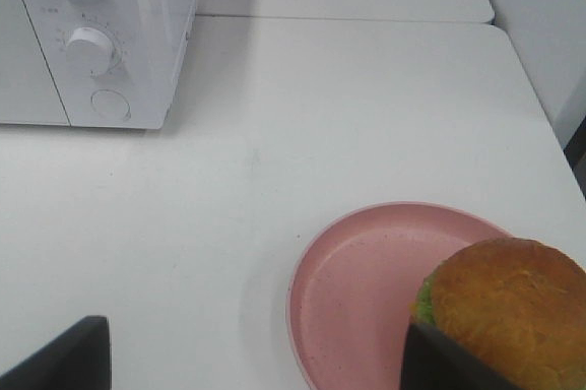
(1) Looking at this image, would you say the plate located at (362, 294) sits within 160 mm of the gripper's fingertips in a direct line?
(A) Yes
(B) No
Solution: (B) No
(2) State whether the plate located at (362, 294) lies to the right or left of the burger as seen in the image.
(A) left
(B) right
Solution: (A) left
